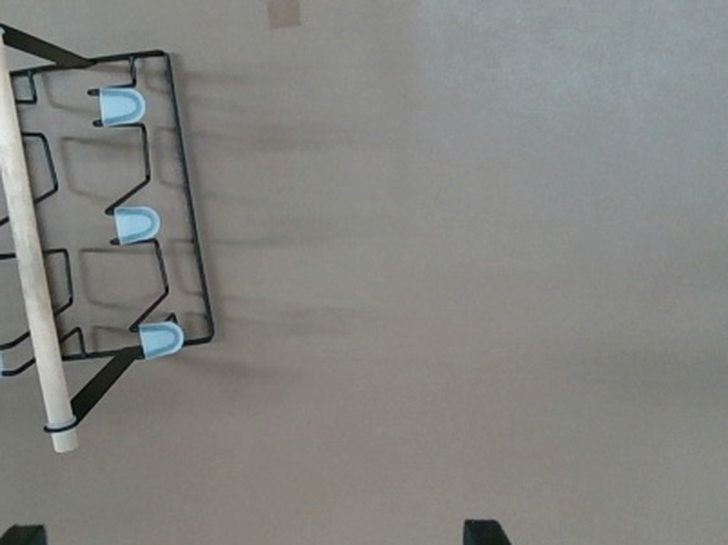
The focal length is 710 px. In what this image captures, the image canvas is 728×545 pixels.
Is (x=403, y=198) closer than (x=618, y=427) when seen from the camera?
Yes

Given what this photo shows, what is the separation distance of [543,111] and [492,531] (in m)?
0.442

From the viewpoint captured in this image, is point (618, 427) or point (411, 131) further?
point (618, 427)

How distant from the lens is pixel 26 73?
508 millimetres

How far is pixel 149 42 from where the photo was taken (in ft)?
1.687

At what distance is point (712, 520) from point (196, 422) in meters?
0.442

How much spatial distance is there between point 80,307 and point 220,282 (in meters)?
0.115

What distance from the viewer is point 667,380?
1.945 ft

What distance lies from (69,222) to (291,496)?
288mm

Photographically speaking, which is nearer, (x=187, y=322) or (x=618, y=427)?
(x=187, y=322)

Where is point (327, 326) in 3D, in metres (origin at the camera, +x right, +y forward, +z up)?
(-0.030, 0.563, -0.043)

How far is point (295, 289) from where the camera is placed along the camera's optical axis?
55.6 cm

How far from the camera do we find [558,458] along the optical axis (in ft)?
1.962

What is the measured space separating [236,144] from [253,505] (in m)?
0.299

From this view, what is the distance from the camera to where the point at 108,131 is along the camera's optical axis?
52.4 centimetres

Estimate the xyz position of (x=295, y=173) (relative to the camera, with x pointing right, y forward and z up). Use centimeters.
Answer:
(-5.4, 54.0, 7.6)

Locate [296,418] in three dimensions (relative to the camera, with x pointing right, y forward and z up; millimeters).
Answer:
(-56, 575, -120)

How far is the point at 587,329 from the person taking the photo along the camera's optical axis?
58.0cm

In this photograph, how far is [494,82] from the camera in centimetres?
54.0

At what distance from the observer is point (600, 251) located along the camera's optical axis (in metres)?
0.569

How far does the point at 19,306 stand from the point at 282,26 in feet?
0.990
